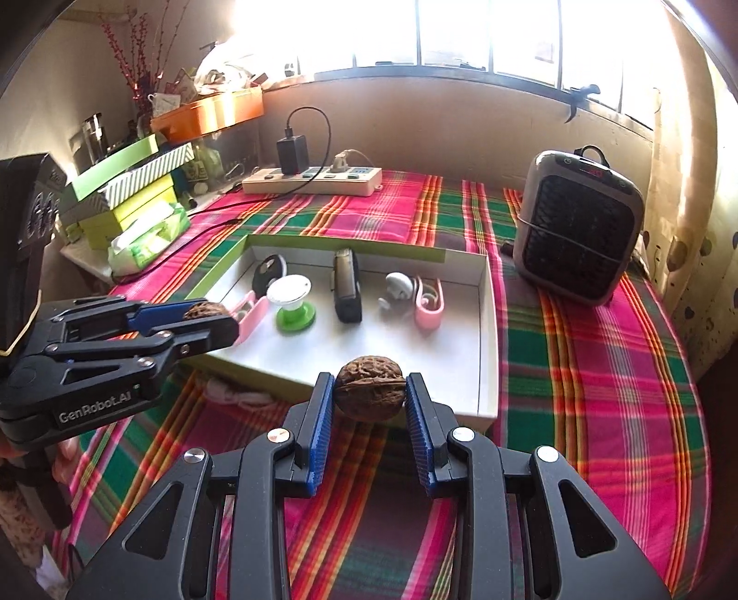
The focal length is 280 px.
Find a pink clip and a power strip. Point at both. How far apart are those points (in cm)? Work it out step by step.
Pink clip: at (429, 301), depth ≈ 22.0 cm
Power strip: at (360, 180), depth ≈ 39.6 cm
Offset in the image plane ≈ 19.7 cm
Depth offset = 39.6 - 22.0 = 17.6 cm
Straight-line distance = √(offset in the image plane² + depth offset²) = √(19.7² + 17.6²) = 26.4 cm
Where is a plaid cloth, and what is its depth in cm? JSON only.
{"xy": [598, 384], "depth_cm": 16.5}
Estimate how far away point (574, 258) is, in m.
0.198
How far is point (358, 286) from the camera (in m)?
0.220
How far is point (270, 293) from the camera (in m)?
0.207
